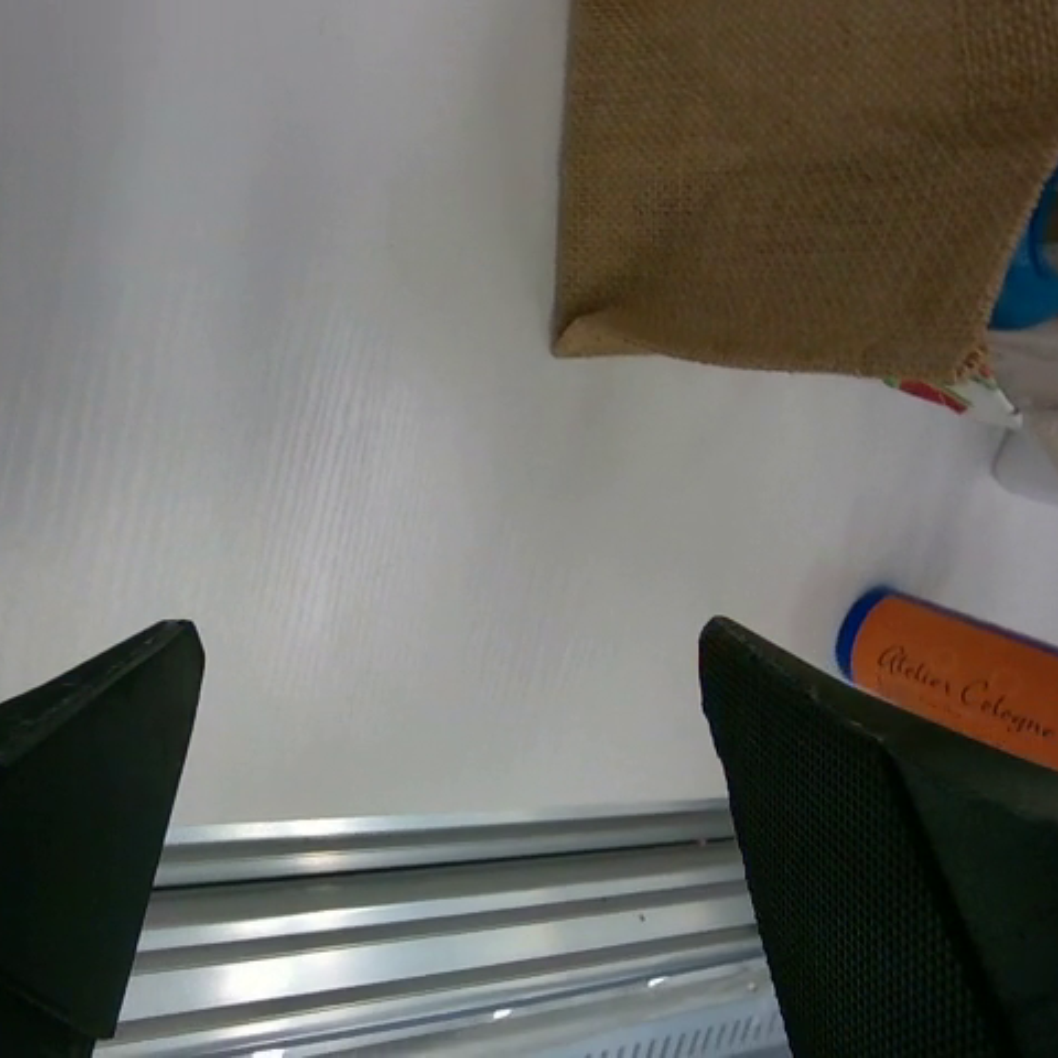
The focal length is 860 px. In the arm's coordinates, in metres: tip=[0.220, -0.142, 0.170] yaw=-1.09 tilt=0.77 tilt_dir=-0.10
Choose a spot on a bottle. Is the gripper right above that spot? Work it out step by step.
Bottle: pixel (1054, 706)
Spot straight below the gripper: (227, 485)
Gap right in the picture ≈ 0.321 m
Gap up in the picture ≈ -0.111 m
Picture right, in the arm's axes = (cos(yaw), sin(yaw)) = (cos(-1.09), sin(-1.09)) = (0.462, -0.887)
Picture up, in the arm's axes = (-sin(yaw), cos(yaw)) = (0.887, 0.462)
Move = gap right * picture right + gap up * picture up = 0.321 * (0.462, -0.887) + (-0.111) * (0.887, 0.462) = (0.050, -0.336) m
New position = tip + move = (0.220, -0.142) + (0.050, -0.336) = (0.270, -0.478) m
Length of the move = sqrt(0.050^2 + (-0.336)^2) = 0.340 m
Lined up (within 0.02 m)? 0.340 >= 0.02, so no
